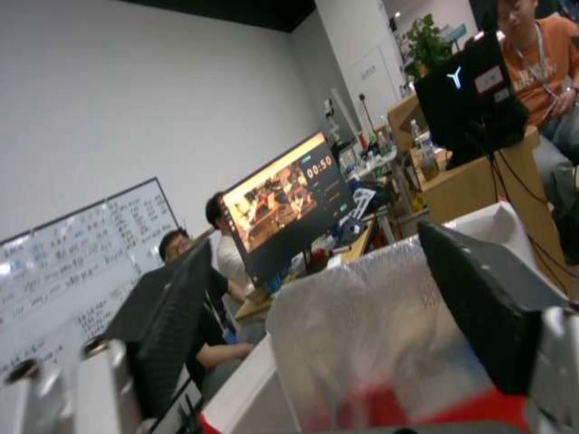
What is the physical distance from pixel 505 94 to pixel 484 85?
89mm

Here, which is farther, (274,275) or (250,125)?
(250,125)

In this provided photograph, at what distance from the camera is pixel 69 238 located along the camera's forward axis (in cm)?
198.4

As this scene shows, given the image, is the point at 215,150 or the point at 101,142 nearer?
the point at 101,142

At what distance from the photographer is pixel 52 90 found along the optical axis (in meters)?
2.252

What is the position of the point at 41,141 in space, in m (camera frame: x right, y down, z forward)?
(-1.775, -0.421, 2.093)

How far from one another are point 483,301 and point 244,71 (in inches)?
181.52

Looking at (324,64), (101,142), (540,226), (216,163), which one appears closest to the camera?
(540,226)

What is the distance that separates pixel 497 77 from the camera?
4.181 feet

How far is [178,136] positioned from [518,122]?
280.7 cm

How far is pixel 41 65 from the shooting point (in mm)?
2250

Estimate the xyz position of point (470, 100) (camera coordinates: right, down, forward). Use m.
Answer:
(0.850, -0.417, 1.353)

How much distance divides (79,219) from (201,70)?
2131 millimetres

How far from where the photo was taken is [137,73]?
2899 millimetres

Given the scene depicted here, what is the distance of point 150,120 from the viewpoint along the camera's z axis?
2.843 m

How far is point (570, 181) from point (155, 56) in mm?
3519

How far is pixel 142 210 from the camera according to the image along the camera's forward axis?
96.43 inches

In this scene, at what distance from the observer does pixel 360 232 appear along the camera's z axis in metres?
1.490

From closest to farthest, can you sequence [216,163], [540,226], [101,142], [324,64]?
[540,226] → [101,142] → [216,163] → [324,64]

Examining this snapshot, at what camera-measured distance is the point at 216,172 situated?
3.307m

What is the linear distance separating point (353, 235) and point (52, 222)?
1962mm

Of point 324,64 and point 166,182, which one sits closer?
point 166,182

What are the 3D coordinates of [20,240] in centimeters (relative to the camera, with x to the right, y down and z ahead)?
(-164.5, 9.5, 178.4)
